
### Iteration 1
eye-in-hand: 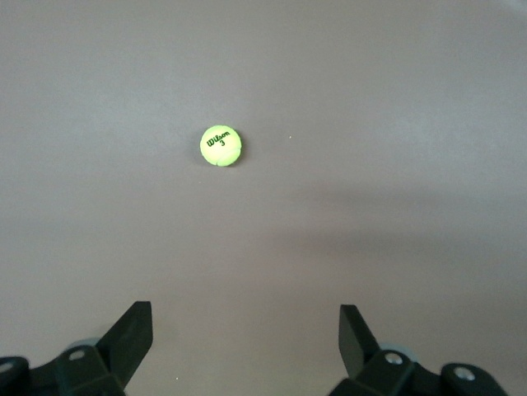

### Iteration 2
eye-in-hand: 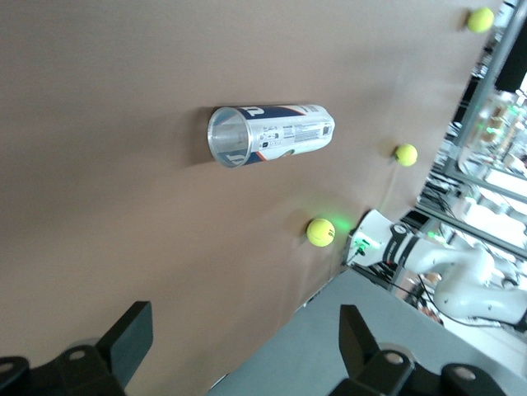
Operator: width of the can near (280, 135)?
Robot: 69 mm
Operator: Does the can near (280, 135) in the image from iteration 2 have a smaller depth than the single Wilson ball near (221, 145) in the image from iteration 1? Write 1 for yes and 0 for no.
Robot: 1
